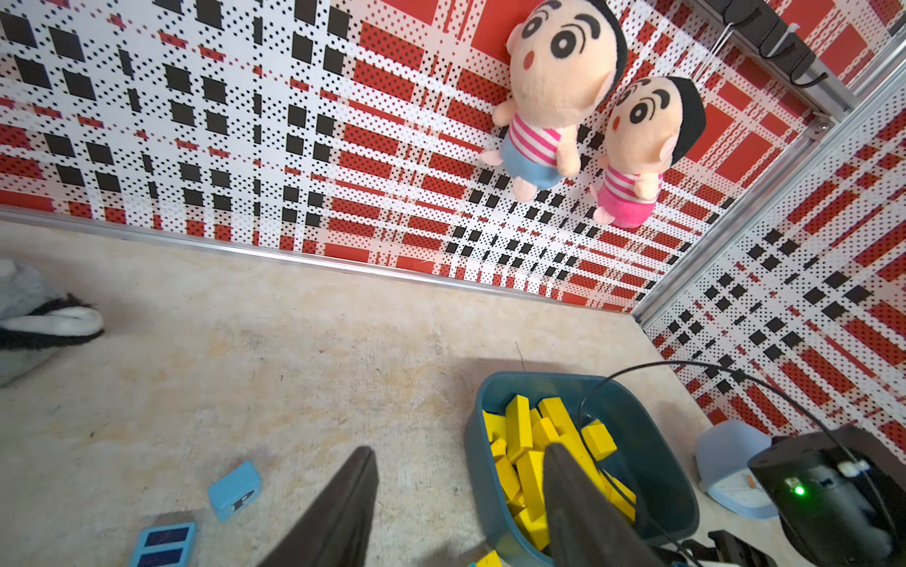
<question>Estimate the straight-line distance from the gripper tips to the teal plastic bin at (658,456). Tell me briefly.</question>
<answer>The teal plastic bin at (658,456) sits 40.4 cm from the gripper's fingertips.</answer>
